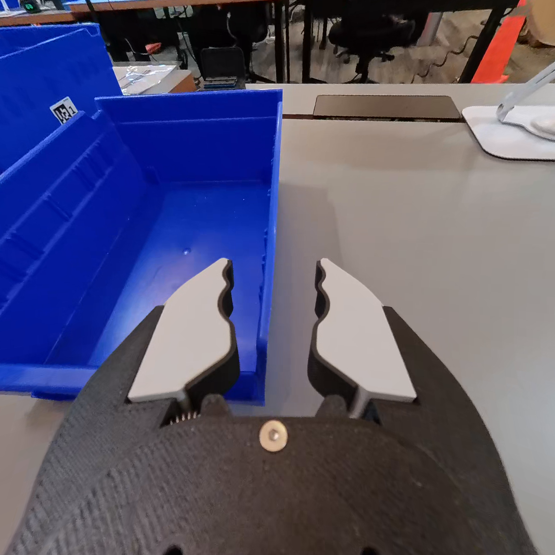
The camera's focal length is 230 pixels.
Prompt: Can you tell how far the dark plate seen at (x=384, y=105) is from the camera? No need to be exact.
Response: Approximately 45 cm.

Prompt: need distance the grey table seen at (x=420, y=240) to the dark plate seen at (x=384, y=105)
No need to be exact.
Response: Approximately 35 cm.

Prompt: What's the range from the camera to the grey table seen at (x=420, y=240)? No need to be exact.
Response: Approximately 25 cm.

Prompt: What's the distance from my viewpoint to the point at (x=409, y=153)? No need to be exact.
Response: Approximately 35 cm.

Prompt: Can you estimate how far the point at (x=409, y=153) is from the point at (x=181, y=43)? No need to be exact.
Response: Approximately 190 cm.

